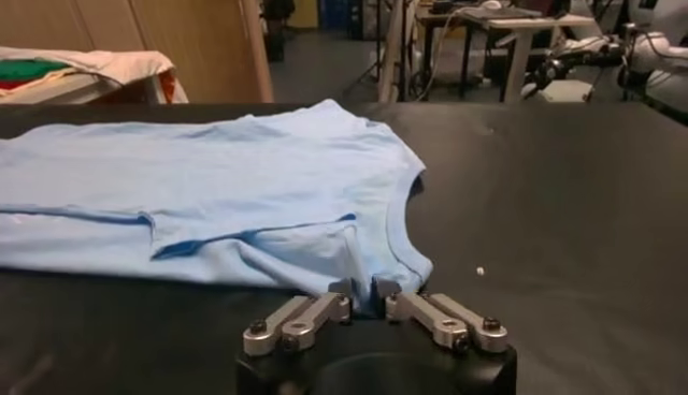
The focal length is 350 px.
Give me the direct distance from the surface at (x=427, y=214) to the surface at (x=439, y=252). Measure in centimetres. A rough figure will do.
5 cm.

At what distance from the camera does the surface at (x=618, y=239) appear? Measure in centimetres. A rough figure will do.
29 cm.

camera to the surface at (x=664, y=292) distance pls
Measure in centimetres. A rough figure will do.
24 cm.

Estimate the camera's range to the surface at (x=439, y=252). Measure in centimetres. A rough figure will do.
29 cm.

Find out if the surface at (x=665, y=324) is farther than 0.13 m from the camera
Yes.

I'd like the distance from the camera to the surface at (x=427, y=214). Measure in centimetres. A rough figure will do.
34 cm.

